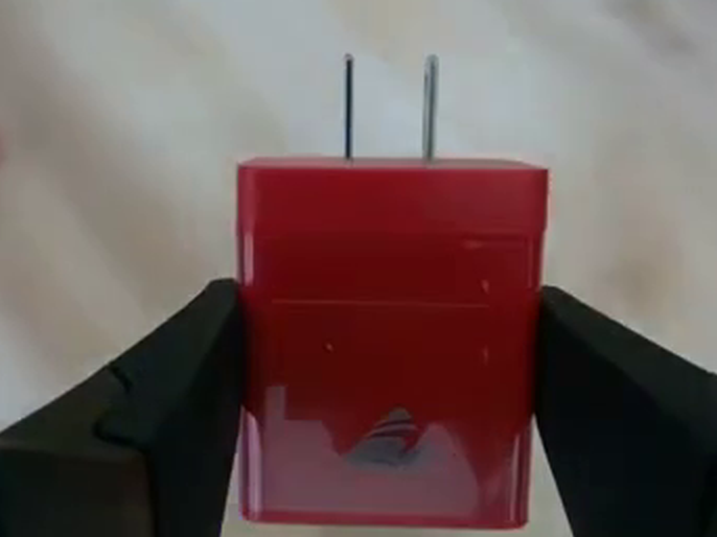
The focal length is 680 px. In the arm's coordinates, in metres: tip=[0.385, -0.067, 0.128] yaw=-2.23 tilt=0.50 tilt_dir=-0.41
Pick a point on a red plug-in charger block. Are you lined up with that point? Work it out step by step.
Red plug-in charger block: at (389, 245)
Going straight down, the gripper lands at: (386, 313)
Error right in the image ~ 0.001 m
Error up in the image ~ 0.010 m
Image right, in the arm's axes = (cos(yaw), sin(yaw)) = (cos(-2.23), sin(-2.23)) = (-0.612, -0.790)
Image up, in the arm's axes = (-sin(yaw), cos(yaw)) = (0.790, -0.612)
Move = error right * image right + error up * image up = 0.001 * (-0.612, -0.790) + 0.010 * (0.790, -0.612) = (0.007, -0.007) m
Goal = tip + move = (0.385, -0.067) + (0.007, -0.007) = (0.392, -0.074) m
Distance to move = sqrt(0.007**2 + (-0.007)**2) = 0.010 m
Lined up (within 0.02 m)? 0.010 < 0.02, so yes
